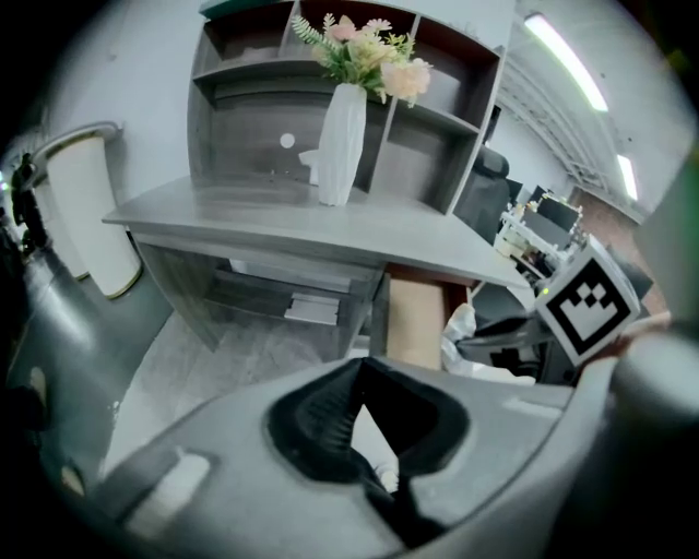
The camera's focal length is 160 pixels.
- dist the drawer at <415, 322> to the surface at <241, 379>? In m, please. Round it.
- 0.76 m
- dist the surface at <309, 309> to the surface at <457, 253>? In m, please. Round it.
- 0.54 m
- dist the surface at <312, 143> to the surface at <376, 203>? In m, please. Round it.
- 0.33 m
